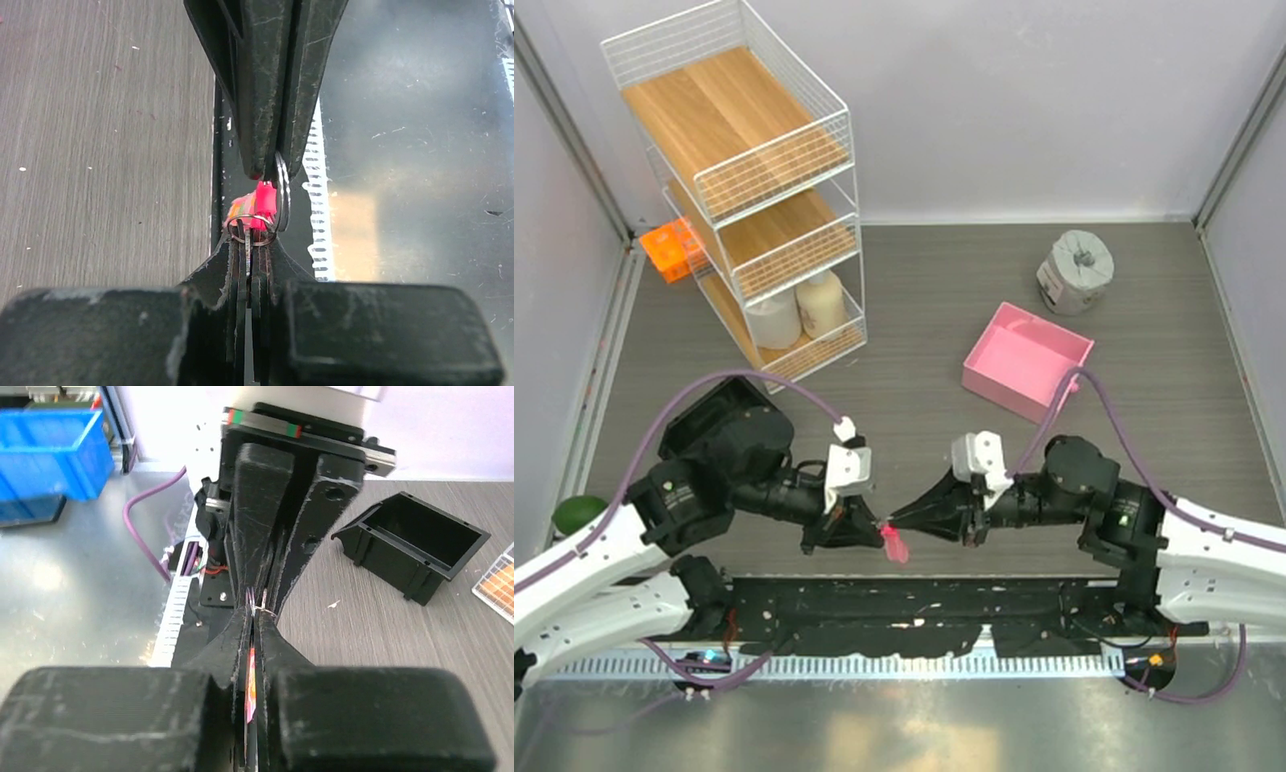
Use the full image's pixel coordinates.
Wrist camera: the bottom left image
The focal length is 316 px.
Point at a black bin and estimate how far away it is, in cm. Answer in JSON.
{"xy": [417, 543], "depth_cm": 51.6}
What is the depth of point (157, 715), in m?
0.031
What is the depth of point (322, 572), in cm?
49.0
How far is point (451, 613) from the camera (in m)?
0.438
